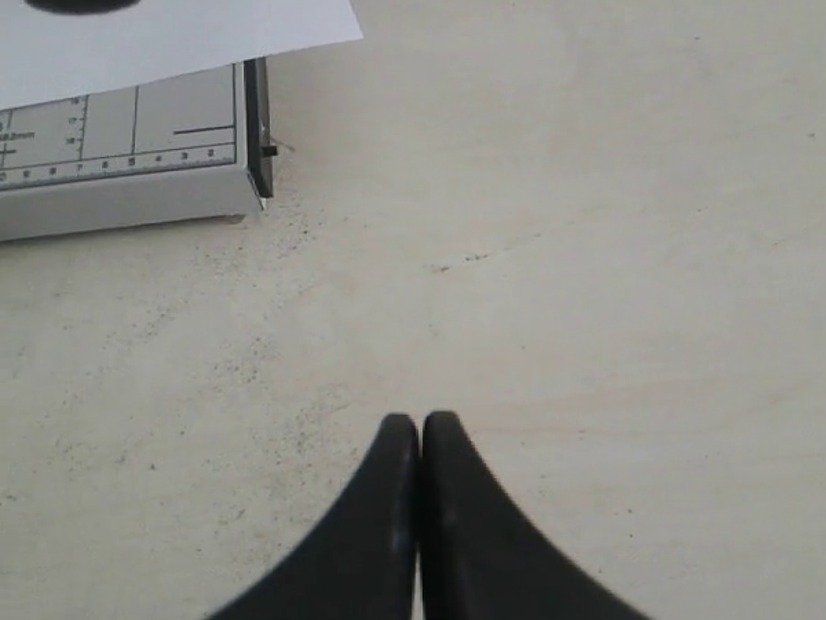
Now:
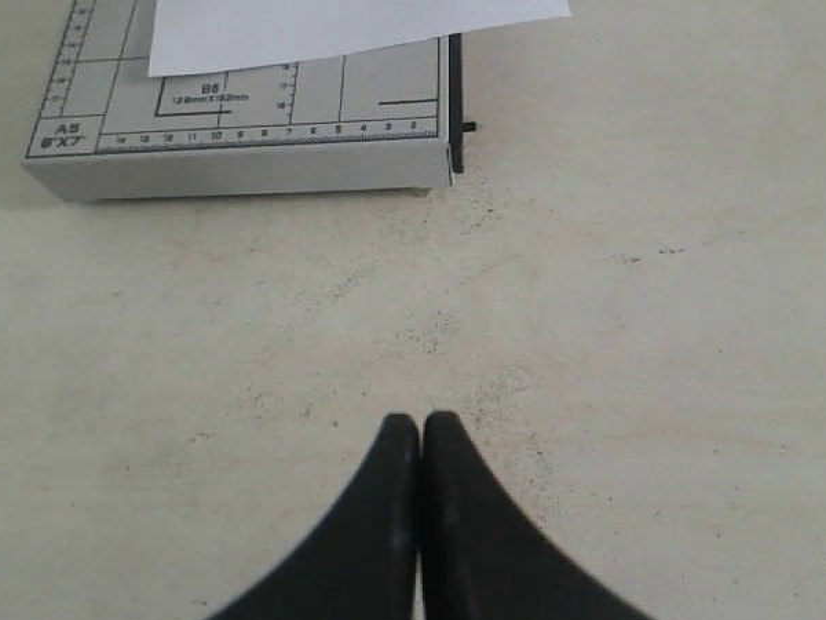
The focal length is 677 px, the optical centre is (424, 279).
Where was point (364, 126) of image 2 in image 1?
[158, 156]
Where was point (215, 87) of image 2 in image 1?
out of view
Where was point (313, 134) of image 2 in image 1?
[105, 168]
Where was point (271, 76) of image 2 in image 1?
[60, 111]
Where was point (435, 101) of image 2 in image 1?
[232, 127]
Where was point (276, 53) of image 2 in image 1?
[62, 87]
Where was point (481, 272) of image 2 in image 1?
[298, 294]
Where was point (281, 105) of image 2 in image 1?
[70, 140]
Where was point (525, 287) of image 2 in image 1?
[342, 305]
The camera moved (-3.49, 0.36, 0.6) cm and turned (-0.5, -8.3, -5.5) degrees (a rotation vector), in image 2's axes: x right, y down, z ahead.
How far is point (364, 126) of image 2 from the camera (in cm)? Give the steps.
In image 1: (158, 156)
Lens distortion: small
Corrected for the turn = (158, 156) rotated by (0.5, 8.3, 5.5) degrees = (278, 136)
Parallax in x = 278 - 364 = -86 px
Pixels from centre = 278 - 424 = -146 px
Depth = (focal length · move right - pixels from centre · move ahead) / parallax = (677 · (-3.49) - (-146) · 0.6) / (-86) = (-2362.73 - (-87.6)) / (-86) = -2275.13 / (-86) = 26.5 cm
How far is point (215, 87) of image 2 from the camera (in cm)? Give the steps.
In image 1: out of view, so can't triangulate
Estimated depth ≈ 29.0 cm
